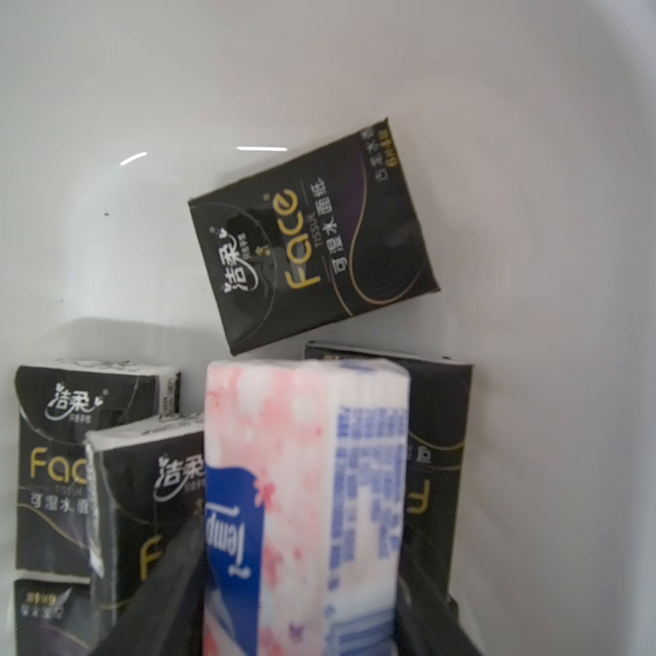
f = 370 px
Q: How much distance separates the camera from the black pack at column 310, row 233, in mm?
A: 104 millimeters
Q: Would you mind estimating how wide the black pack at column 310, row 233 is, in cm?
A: 6.1 centimeters
